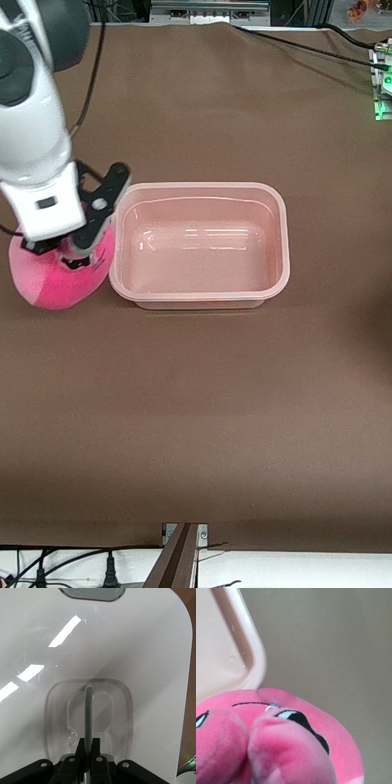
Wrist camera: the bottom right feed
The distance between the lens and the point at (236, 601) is 31.4 cm.
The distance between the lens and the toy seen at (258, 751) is 10.7 cm.
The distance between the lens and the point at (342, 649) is 47.2 cm.
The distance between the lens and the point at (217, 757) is 10.1 cm.
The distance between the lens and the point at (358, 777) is 16.4 cm.
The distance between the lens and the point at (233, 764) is 10.6 cm.
